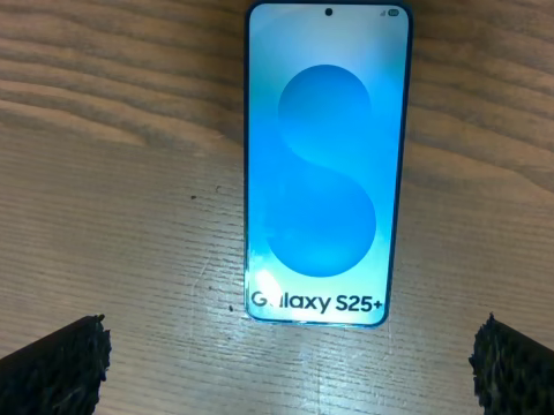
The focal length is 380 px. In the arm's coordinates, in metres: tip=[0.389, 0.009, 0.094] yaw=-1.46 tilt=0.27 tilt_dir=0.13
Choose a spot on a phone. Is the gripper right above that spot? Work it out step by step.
Phone: pixel (326, 173)
Spot straight below the gripper: (294, 240)
Gap right in the picture ≈ 0.015 m
Gap up in the picture ≈ 0.034 m
Picture right, in the arm's axes = (cos(yaw), sin(yaw)) = (cos(-1.46), sin(-1.46)) = (0.111, -0.994)
Picture up, in the arm's axes = (-sin(yaw), cos(yaw)) = (0.994, 0.111)
Move = gap right · picture right + gap up · picture up = 0.015 · (0.111, -0.994) + 0.034 · (0.994, 0.111) = (0.035, -0.011) m
Goal = tip + move = (0.389, 0.009) + (0.035, -0.011) = (0.424, -0.002) m
Length of the move = √(0.035² + (-0.011)²) = 0.037 m
Lined up (within 0.02 m)? 0.037 ≥ 0.02, so no
